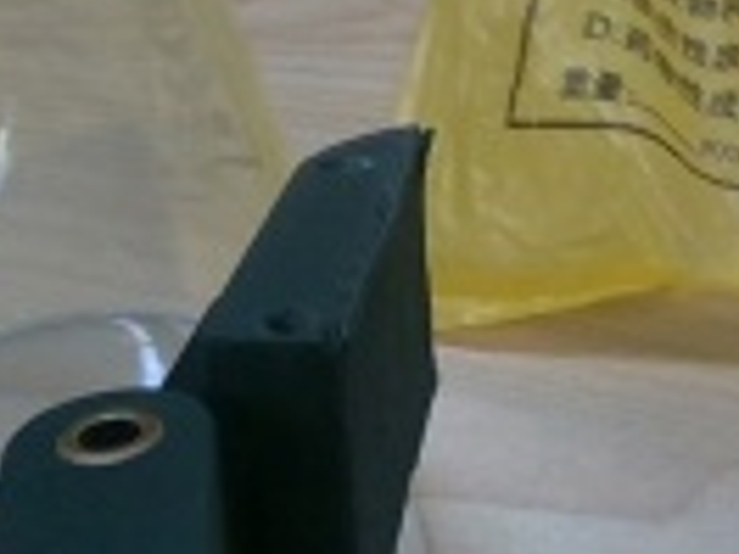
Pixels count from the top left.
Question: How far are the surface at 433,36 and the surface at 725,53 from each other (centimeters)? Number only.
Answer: 6

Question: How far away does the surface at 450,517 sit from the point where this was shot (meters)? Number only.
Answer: 0.20

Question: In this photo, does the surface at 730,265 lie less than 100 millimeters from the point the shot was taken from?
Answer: No

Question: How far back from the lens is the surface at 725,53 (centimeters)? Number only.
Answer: 22

